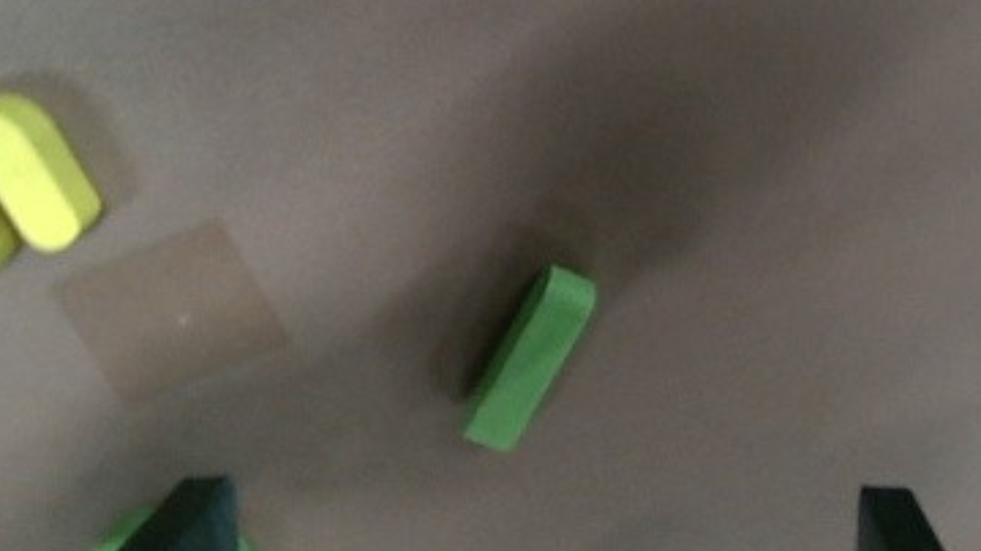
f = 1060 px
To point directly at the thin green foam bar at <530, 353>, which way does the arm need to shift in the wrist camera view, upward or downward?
up

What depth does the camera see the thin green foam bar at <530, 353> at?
16.2 centimetres

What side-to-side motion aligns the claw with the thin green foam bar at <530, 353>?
0.4 centimetres to the left

